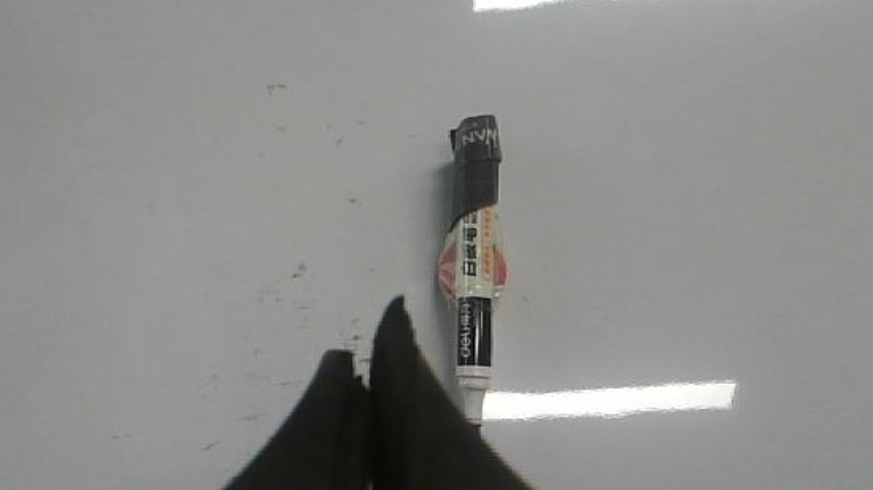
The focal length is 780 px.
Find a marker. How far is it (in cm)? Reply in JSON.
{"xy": [472, 262], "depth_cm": 32.4}
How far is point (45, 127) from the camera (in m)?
0.376
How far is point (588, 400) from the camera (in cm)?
33.3
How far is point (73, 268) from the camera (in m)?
0.356
